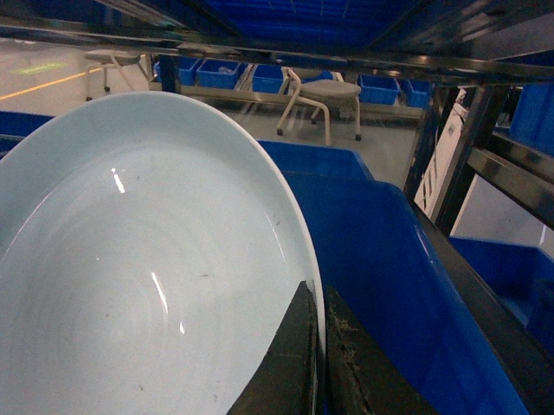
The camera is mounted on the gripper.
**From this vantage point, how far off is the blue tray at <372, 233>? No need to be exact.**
Approximately 21 inches.

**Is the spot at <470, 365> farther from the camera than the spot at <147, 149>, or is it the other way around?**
The spot at <470, 365> is further away.

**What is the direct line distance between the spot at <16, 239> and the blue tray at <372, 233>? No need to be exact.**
It's about 18 inches.

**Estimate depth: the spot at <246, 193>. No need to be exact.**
Around 5 inches.

